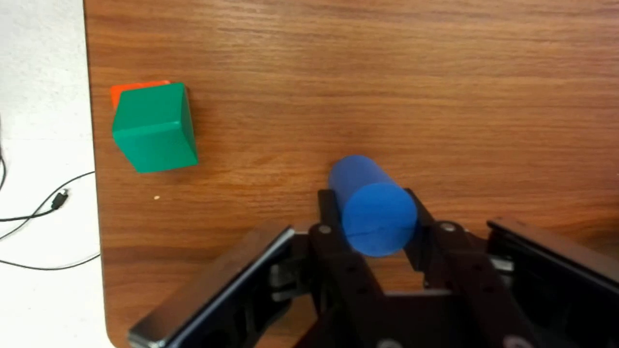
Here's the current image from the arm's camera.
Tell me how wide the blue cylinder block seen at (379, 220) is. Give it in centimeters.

2.8 centimeters.

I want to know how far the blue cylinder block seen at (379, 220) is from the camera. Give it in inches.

5.6 inches.

